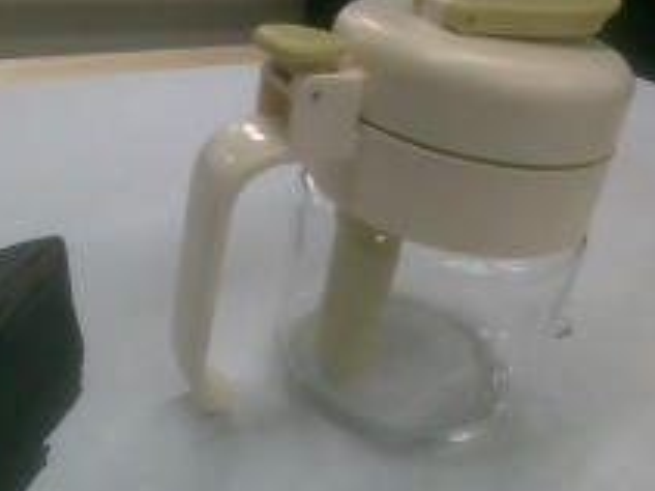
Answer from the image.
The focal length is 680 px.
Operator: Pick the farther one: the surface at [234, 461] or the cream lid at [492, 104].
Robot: The surface at [234, 461].
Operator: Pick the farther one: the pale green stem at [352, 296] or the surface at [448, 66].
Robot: The pale green stem at [352, 296].
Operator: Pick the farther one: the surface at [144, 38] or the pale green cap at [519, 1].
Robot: The surface at [144, 38].
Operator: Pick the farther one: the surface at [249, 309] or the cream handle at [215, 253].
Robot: The surface at [249, 309].
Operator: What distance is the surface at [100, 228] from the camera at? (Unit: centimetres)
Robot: 27.4 centimetres.
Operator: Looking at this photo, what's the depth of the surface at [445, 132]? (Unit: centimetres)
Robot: 14.9 centimetres.
